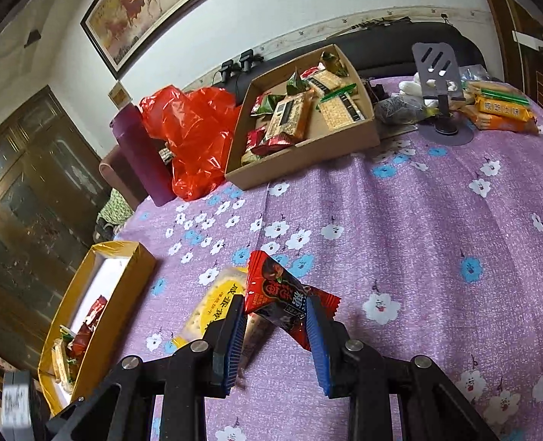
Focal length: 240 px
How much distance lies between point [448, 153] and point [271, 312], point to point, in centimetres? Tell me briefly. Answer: Roughly 26.1 cm in a straight line.
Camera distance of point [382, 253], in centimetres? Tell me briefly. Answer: About 17.0 cm.
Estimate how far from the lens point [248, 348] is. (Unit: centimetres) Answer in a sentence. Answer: Point [248, 348] sits about 16.9 cm away.
